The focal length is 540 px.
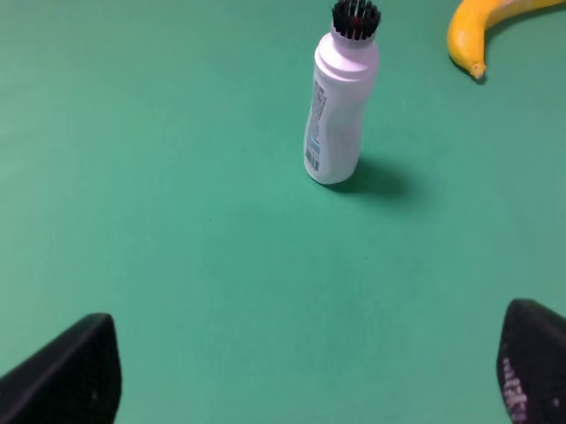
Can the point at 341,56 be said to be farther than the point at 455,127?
No

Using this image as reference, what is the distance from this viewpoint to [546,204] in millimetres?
423

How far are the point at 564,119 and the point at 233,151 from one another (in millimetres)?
287

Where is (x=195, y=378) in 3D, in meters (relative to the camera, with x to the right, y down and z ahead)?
(-0.055, 0.108, 0.346)

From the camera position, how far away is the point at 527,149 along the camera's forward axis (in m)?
0.45

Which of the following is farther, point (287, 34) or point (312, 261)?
point (287, 34)

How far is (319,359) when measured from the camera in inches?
13.96

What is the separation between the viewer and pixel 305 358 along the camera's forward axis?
0.35 metres

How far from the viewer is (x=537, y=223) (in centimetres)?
41.4

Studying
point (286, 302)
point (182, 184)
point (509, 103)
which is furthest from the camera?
point (509, 103)

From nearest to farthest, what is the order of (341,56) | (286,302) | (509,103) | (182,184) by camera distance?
(341,56), (286,302), (182,184), (509,103)

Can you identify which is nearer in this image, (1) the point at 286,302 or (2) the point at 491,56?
(1) the point at 286,302

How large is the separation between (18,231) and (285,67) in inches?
10.46

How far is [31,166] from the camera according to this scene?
43.2 cm

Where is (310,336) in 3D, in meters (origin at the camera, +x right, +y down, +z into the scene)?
(0.019, 0.086, 0.363)

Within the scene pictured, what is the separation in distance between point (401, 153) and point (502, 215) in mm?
93

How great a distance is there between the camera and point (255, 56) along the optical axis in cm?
50.5

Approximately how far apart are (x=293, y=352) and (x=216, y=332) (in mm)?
53

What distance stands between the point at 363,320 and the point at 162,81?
0.28 metres

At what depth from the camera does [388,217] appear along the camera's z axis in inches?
16.30

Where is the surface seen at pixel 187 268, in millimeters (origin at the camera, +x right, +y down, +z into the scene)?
(-68, 43, 387)

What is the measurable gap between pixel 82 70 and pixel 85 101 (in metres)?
0.04

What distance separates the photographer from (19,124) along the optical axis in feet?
1.49
